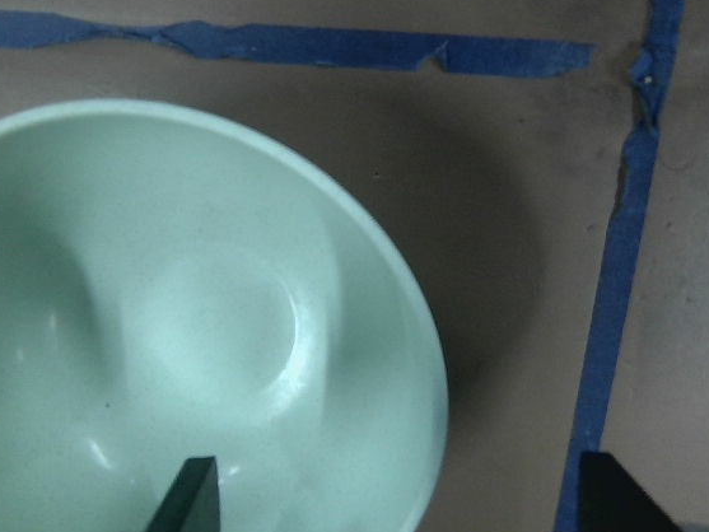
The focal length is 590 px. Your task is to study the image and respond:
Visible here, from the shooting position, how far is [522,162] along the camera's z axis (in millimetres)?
167

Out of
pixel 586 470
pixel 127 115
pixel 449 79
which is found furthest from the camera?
pixel 449 79

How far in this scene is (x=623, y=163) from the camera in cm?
16.6

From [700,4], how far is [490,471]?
15.1cm

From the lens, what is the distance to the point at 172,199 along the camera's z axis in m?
0.160

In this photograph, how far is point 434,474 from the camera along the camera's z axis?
132mm

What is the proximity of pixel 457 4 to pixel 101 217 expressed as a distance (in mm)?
113

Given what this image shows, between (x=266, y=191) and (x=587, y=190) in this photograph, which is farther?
(x=587, y=190)

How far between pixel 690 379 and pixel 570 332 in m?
0.041

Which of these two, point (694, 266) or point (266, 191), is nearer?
point (266, 191)

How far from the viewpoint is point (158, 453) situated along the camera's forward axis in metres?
0.184

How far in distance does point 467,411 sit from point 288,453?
5.8 cm

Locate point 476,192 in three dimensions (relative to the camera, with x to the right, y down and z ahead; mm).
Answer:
(35, -21, 170)

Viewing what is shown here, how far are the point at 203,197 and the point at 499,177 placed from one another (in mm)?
84

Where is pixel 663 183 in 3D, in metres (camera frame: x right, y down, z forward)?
(0.088, -0.023, 0.167)

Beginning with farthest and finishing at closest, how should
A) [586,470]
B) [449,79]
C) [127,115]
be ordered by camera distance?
1. [449,79]
2. [586,470]
3. [127,115]

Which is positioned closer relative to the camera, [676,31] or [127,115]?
[127,115]

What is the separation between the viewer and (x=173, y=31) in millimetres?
161

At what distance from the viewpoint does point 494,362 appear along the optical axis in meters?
0.184

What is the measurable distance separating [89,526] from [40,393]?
1.59 inches

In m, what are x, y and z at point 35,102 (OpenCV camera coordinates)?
(-0.092, -0.047, 0.169)

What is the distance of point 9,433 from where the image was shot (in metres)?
0.165

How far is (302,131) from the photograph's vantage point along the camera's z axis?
0.549 feet
